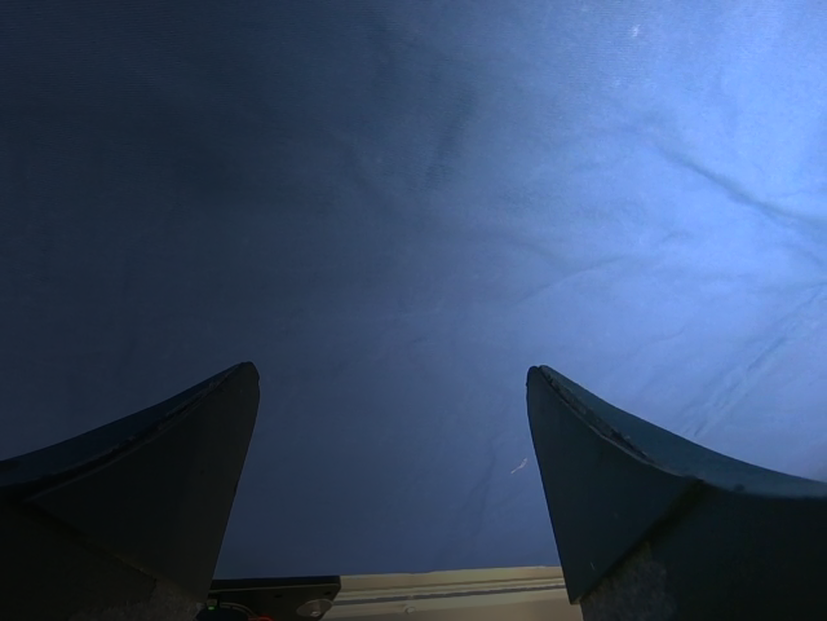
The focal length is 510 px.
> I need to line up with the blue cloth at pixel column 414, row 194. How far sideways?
right: 0.5 cm
